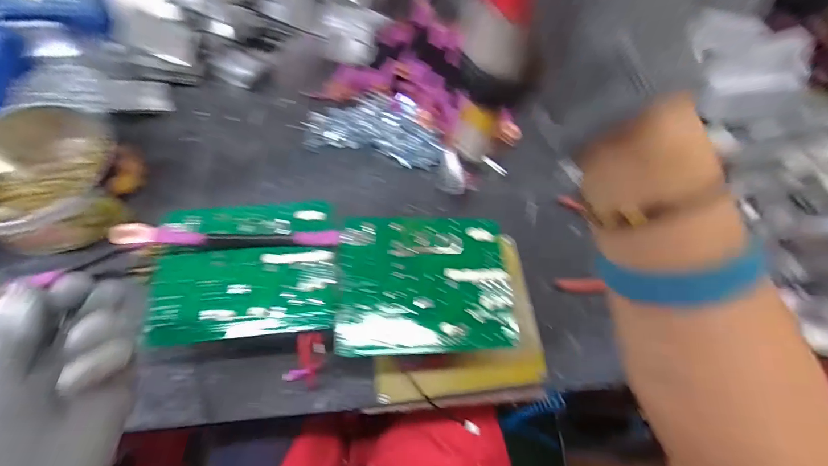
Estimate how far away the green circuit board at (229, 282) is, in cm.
31.5
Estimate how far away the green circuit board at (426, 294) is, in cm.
31.5
